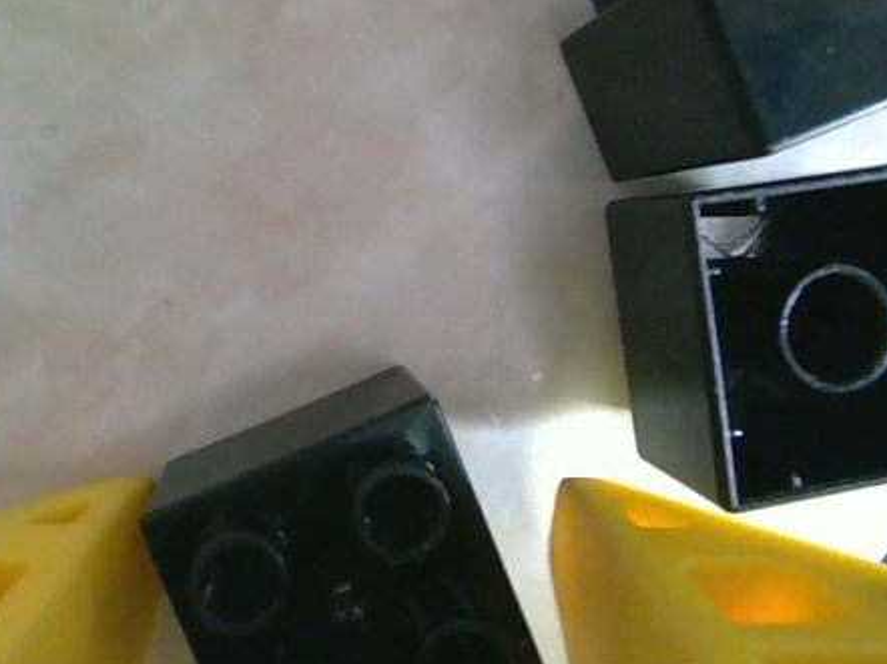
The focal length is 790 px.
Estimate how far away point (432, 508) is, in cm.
7.7
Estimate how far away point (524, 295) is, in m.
0.099
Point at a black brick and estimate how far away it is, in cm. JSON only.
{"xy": [342, 552], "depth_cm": 7.8}
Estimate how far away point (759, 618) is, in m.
0.073
